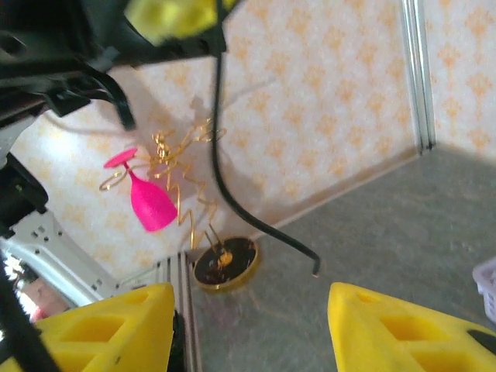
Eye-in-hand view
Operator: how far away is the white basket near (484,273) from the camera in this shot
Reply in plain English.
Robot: I'd say 37.4 centimeters.
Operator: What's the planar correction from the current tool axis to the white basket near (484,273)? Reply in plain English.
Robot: It's 29.1 centimeters to the right and 19.1 centimeters down.
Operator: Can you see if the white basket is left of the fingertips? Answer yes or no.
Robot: No
